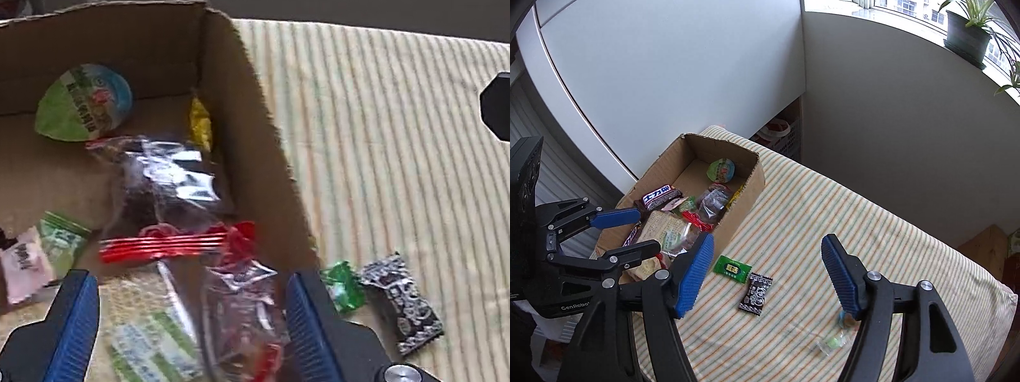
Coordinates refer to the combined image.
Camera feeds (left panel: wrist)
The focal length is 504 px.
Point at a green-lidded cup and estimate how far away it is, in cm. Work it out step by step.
Pixel: (82, 99)
Edges: (38, 101), (132, 106)
Size in the image = sqrt((132 - 38)**2 + (106 - 101)**2) = 94 px
True size ~ 4.8 cm
Depth = focal length * true size / size in the image = 504 * 4.8 / 94 = 25.7 cm
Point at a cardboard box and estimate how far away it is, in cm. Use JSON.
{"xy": [268, 131], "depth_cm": 20.2}
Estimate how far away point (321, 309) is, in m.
0.088
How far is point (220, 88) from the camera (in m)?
0.251
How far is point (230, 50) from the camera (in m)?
0.234
